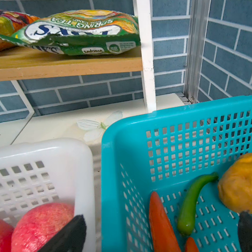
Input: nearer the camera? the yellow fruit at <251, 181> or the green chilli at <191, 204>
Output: That would be the yellow fruit.
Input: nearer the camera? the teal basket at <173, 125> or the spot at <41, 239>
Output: That would be the spot at <41, 239>.
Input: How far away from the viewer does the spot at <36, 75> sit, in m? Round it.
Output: 0.19 meters or so.
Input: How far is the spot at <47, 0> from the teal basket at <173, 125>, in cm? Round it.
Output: Just about 34 centimeters.
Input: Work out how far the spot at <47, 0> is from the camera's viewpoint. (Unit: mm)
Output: 348 millimeters from the camera.
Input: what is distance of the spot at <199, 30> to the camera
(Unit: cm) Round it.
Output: It's roughly 38 centimeters from the lens.
